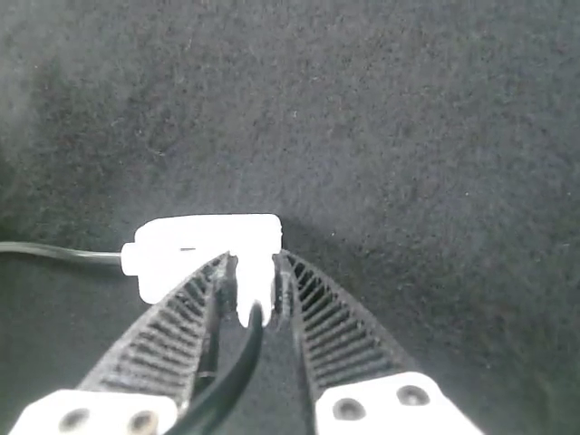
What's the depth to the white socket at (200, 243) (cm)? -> 13.6 cm
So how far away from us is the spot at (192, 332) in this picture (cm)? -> 9.3 cm
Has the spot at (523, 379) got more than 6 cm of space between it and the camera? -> yes
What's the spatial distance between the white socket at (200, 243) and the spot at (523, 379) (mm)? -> 122 mm
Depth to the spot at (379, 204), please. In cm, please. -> 15.0 cm
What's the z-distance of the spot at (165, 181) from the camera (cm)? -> 15.7 cm
